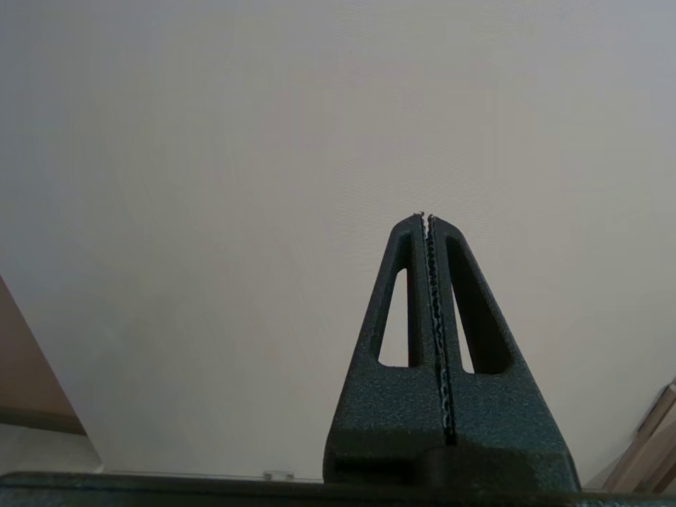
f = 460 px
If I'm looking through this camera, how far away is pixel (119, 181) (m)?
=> 0.514 m.
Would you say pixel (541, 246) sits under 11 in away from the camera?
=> No.
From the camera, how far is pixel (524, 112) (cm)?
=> 40.7 cm.
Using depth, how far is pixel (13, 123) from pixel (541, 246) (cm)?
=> 56.2 cm.
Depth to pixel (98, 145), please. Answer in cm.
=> 49.1 cm.
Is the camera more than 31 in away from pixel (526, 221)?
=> No.
